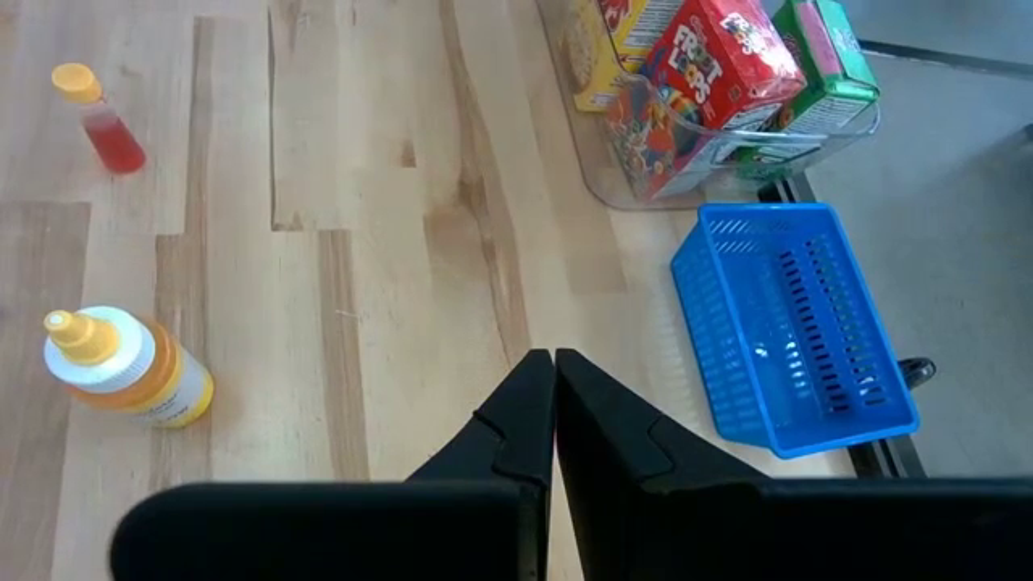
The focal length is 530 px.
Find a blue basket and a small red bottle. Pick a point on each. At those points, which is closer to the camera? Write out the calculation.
Blue basket: pixel (809, 396), depth: about 36.3 cm
Small red bottle: pixel (117, 146), depth: about 27.2 cm
Depths: 27.2 < 36.3
Closer: small red bottle
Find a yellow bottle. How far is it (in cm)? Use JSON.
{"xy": [123, 363], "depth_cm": 17.5}
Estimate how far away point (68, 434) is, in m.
0.239
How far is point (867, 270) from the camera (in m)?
1.687
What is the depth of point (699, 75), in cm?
30.5
